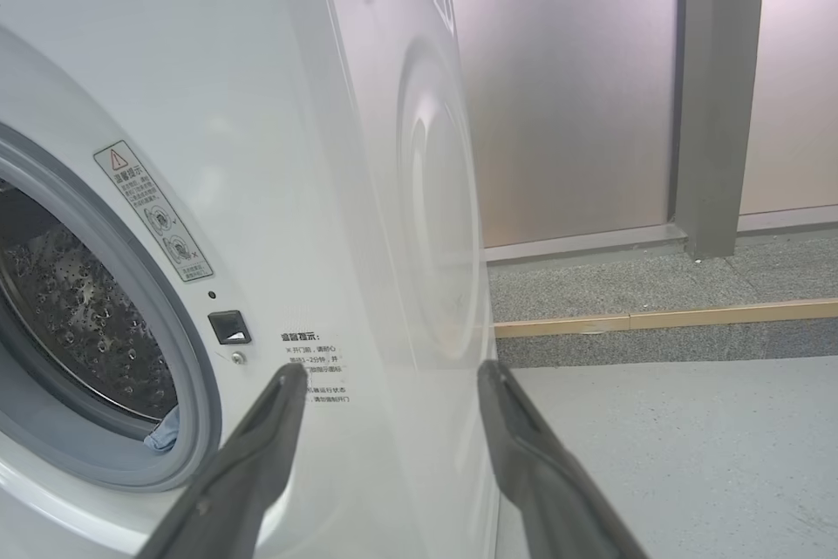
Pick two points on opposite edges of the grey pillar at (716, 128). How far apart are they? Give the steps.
True span ≈ 15.2 cm
Edge pixels: (675, 126), (748, 130)
Span in the image = √((748 − 675)² + (130 − 126)²) = 73 px
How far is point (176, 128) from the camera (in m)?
0.197
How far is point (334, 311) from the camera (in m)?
0.222
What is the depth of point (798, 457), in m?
0.618
